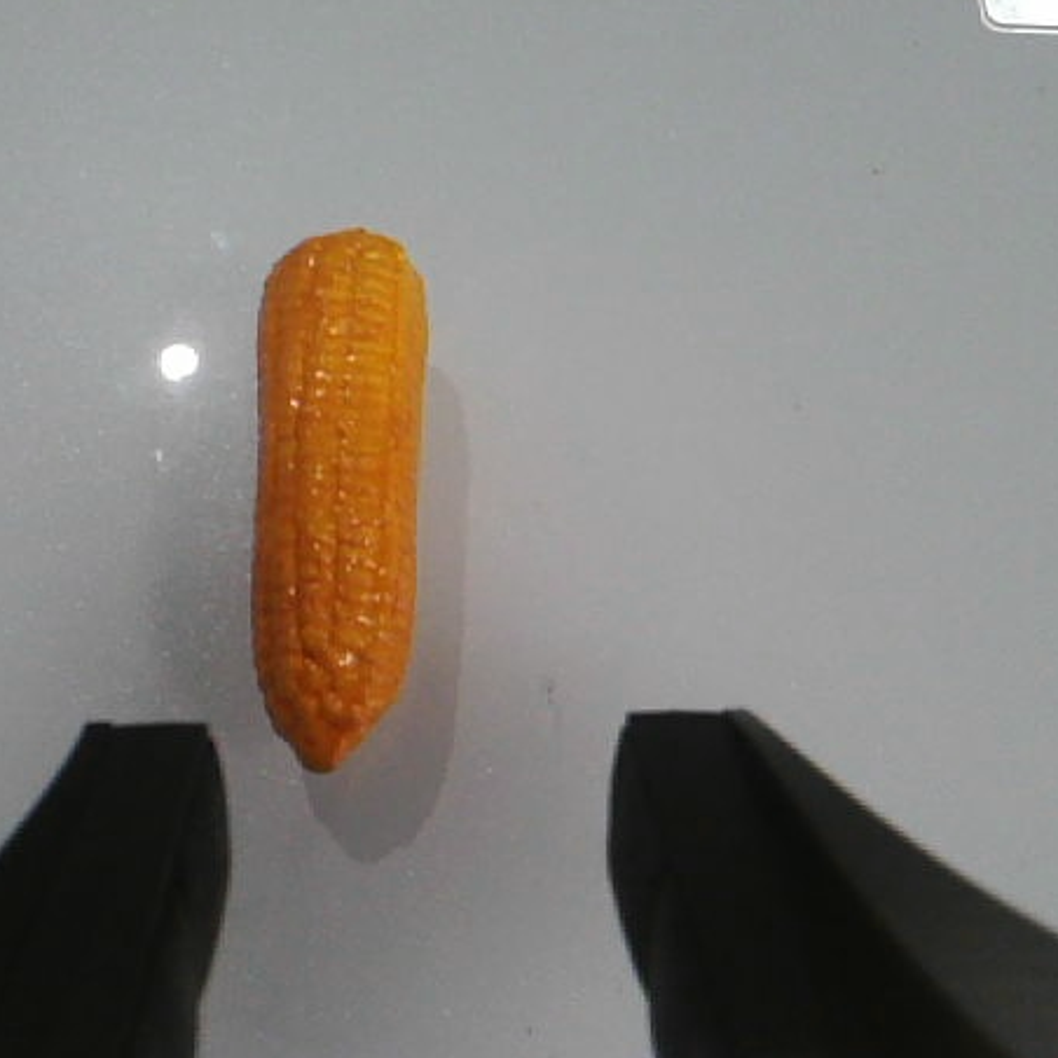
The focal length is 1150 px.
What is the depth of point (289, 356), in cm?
28.3
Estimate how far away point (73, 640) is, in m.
0.30
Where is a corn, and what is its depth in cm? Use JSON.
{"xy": [342, 328], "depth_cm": 28.3}
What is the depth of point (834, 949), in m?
0.08
